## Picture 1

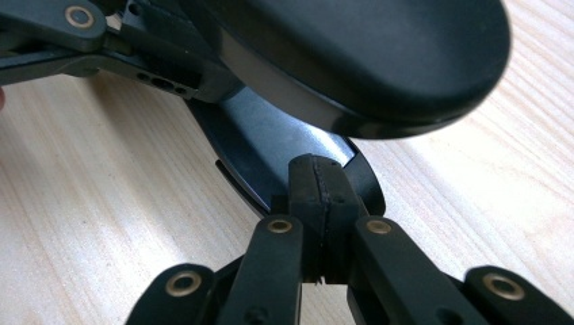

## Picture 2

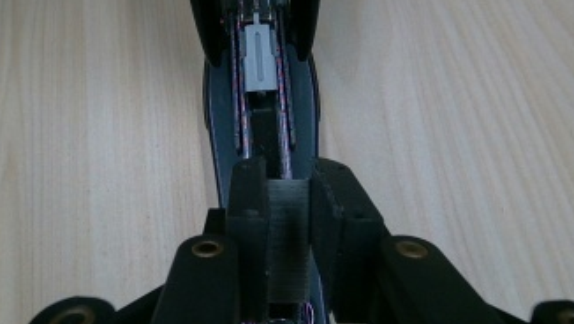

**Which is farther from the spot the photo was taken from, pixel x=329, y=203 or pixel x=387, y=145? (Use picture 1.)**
pixel x=387, y=145

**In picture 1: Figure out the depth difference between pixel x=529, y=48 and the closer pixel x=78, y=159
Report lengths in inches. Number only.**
1.2

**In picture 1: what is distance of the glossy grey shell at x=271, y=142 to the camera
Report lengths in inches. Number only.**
4.9

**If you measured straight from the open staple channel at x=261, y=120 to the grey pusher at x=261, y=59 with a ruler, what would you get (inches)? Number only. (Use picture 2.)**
1.0

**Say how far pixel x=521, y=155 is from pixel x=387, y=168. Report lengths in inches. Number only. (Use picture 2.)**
2.5

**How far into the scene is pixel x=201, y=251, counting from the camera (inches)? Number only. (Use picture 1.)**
4.7

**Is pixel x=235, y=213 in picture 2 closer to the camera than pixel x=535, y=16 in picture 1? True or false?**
True

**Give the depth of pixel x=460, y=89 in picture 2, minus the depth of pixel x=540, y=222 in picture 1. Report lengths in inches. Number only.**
2.6

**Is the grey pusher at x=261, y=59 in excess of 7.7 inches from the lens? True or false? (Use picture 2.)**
False

